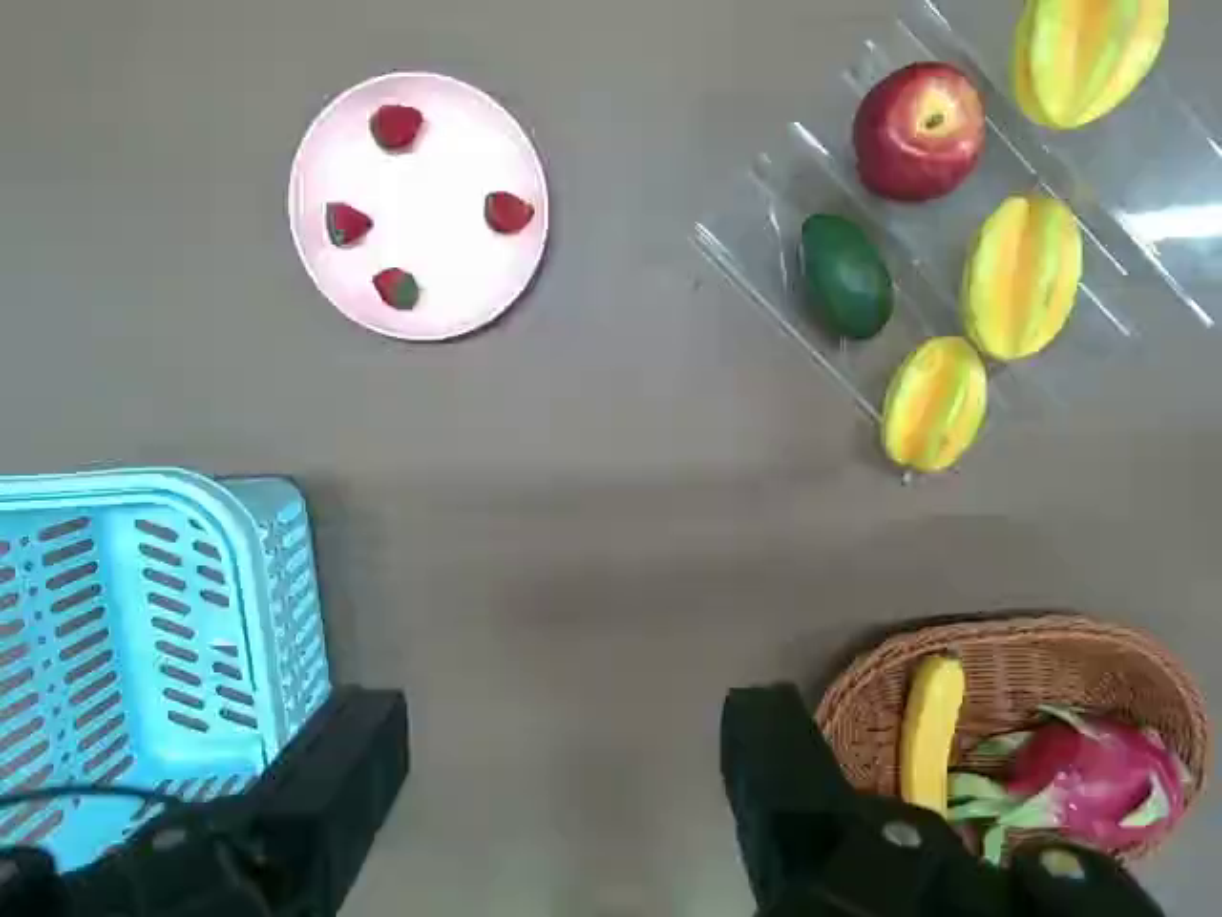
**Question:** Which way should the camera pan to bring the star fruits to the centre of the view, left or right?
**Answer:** right

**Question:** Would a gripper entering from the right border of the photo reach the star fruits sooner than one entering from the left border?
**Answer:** yes

